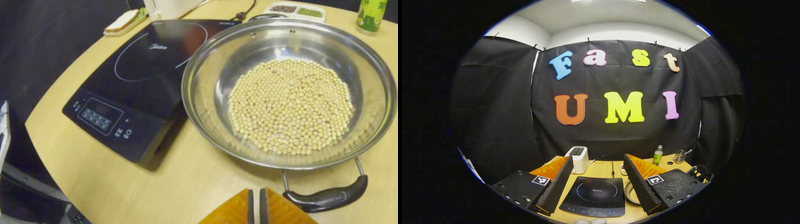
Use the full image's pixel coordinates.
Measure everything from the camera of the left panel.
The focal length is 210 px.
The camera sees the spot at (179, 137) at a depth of 29.3cm.
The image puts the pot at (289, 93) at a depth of 26.7cm.
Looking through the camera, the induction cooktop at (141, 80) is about 31.5cm away.
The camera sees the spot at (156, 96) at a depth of 28.3cm.
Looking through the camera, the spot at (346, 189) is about 16.6cm away.
